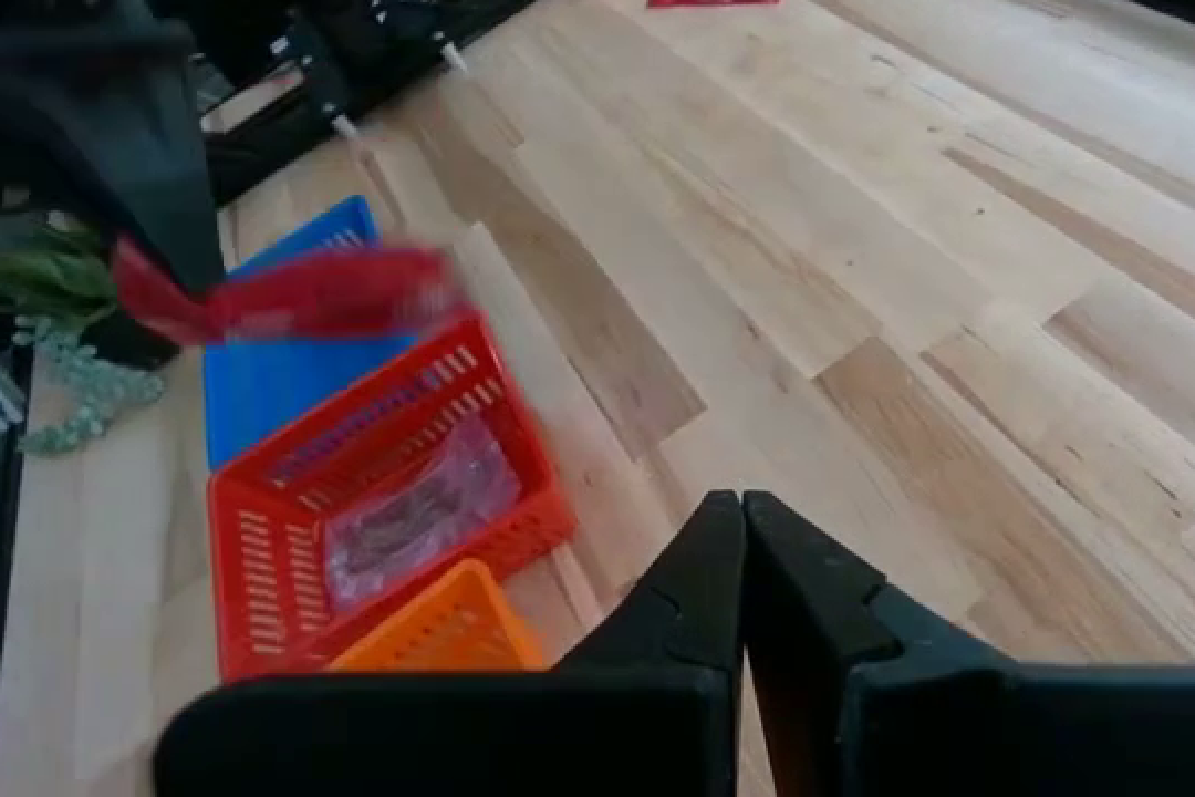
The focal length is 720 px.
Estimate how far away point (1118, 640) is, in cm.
23.9
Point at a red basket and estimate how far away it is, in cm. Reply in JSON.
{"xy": [352, 450], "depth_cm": 35.7}
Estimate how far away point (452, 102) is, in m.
0.57
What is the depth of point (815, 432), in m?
0.32
